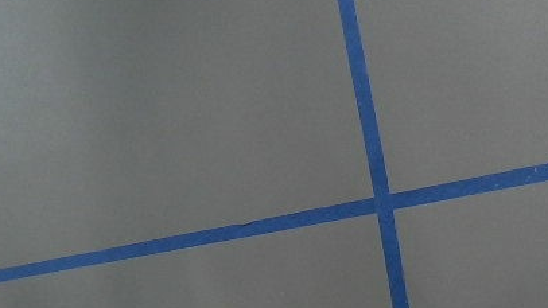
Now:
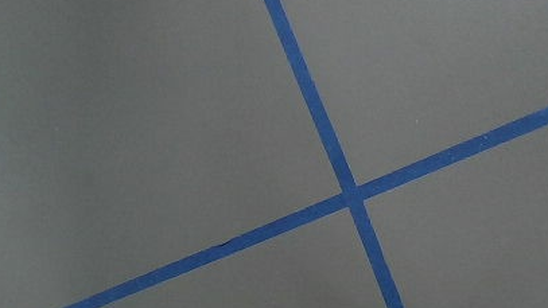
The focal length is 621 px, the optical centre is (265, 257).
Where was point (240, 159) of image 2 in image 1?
[277, 141]
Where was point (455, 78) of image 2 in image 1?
[517, 101]
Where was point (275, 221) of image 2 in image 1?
[300, 212]
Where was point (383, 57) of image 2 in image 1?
[446, 62]
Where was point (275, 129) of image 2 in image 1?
[319, 117]
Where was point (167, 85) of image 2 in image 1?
[218, 49]
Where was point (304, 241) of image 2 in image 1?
[326, 238]
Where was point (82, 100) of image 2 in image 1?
[131, 48]
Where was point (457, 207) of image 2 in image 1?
[489, 237]
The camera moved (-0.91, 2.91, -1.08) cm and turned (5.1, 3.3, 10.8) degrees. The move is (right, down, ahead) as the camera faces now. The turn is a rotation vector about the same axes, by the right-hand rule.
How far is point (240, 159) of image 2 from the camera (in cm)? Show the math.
Match in image 1: (277, 141)
Lens distortion: small
With the camera's turn undone = (277, 141) rotated by (-5.1, -3.3, -10.8) degrees = (225, 200)
Disparity in y = 200 − 159 = 41 px
Pixels from centre = 200 − 257 = -57 px
Depth = (focal length × move down − pixels from centre × move ahead) ÷ disparity = (621 × 2.91 − (-57) × (-1.08)) ÷ 41 = (1807.11 − 61.56) ÷ 41 = 1745.55 ÷ 41 = 42.6 cm
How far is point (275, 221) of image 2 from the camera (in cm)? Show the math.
Match in image 1: (300, 212)
Lens distortion: small
With the camera's turn undone = (300, 212) rotated by (-5.1, -3.3, -10.8) degrees = (261, 265)
Disparity in y = 265 − 221 = 44 px
Pixels from centre = 265 − 257 = 8 px
Depth = (focal length × move down − pixels from centre × move ahead) ÷ disparity = (621 × 2.91 − 8 × (-1.08)) ÷ 44 = (1807.11 − (-8.64)) ÷ 44 = 1815.75 ÷ 44 = 41.3 cm
